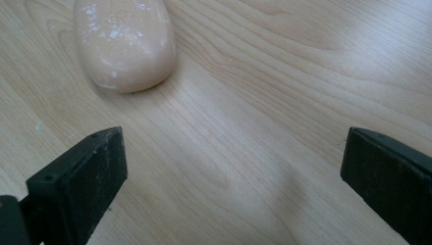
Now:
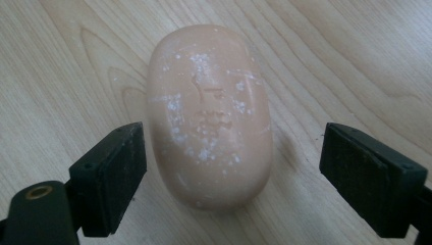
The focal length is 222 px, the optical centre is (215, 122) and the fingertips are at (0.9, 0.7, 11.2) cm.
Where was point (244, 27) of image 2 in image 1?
out of view
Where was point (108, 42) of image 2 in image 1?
[47, 5]
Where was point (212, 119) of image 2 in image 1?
[119, 14]
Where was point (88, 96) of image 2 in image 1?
[29, 40]
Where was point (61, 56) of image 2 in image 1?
[6, 17]
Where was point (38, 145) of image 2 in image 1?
out of view
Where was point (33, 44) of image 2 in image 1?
out of view
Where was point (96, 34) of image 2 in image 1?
[37, 1]
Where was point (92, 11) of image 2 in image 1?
out of view
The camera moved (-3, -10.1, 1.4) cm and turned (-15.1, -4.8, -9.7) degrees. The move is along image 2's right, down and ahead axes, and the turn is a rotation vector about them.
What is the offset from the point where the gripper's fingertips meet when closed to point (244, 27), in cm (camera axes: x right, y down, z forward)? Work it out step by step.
Same point in image 1: out of view, so can't triangulate
Depth by eye: about 13.3 cm
Right of the camera = (x - centre x) * depth / focal length = (244 - 215) * 13.3 / 222 = 1.7 cm
Down from the camera = (y - centre y) * depth / focal length = (27 - 122) * 13.3 / 222 = -5.7 cm
From the fingertips = (right, down, depth) - fingertips = (1.7, -5.7, 13.3) - (0.9, 0.7, 11.2) = (0.8, -6.4, 2.1) cm
Between the fingers? no
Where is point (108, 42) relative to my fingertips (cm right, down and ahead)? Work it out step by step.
Same point in image 1: (47, 5)
Lens distortion: small
Without the rotation = (47, 5) rotated by (15.1, 4.8, 9.7) degrees = (72, -105)
Parallax in y = -105 - 42 = -147 px
Pixels from centre = -105 - 122 = -227 px
Depth = (focal length * move down - pixels from centre * move ahead) / parallax = (222 * (-10.1) - (-227) * 1.4) / (-147) = (-2242.2 - (-317.8)) / (-147) = -1924.4 / (-147) = 13.1 cm
Right of the camera = (x - centre x) * depth / focal length = (108 - 215) * 13.1 / 222 = -6.3 cm
Down from the camera = (y - centre y) * depth / focal length = (42 - 122) * 13.1 / 222 = -4.7 cm
From the fingertips = (right, down, depth) - fingertips = (-6.3, -4.7, 13.1) - (0.9, 0.7, 11.2) = (-7.2, -5.4, 1.9) cm
Between the fingers? no
